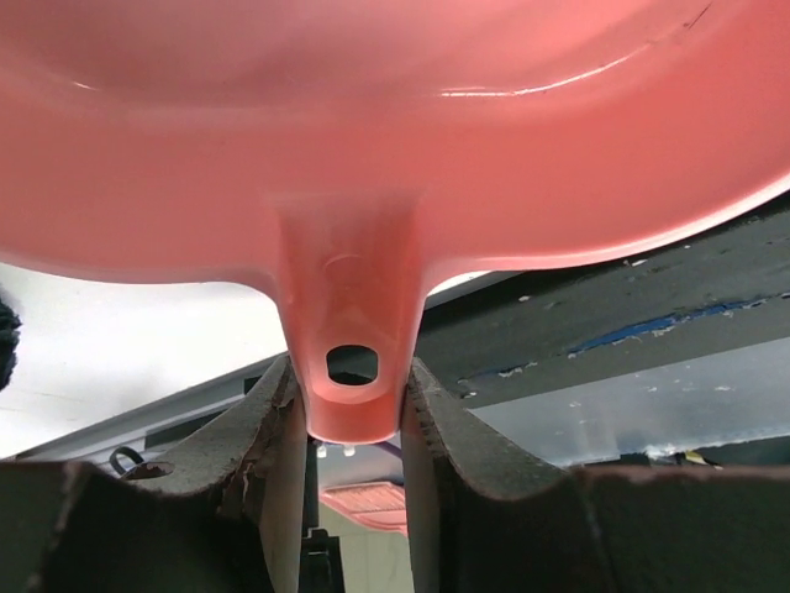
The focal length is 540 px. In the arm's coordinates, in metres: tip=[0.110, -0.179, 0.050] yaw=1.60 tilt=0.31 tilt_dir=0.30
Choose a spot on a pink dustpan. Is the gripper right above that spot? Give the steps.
Pink dustpan: at (330, 153)
Where the gripper would land: (347, 269)
Gap right in the picture ≈ -0.002 m
Gap up in the picture ≈ 0.064 m
Picture right, in the arm's axes = (cos(yaw), sin(yaw)) = (cos(1.60), sin(1.60)) = (-0.029, 1.000)
Picture up, in the arm's axes = (-sin(yaw), cos(yaw)) = (-1.000, -0.029)
Move = gap right × picture right + gap up × picture up = -0.002 × (-0.029, 1.000) + 0.064 × (-1.000, -0.029) = (-0.064, -0.004) m
New position = tip + move = (0.110, -0.179) + (-0.064, -0.004) = (0.046, -0.183) m
Distance to move = √((-0.064)² + (-0.004)²) = 0.064 m
Lined up (within 0.02 m)? 0.064 ≥ 0.02, so no
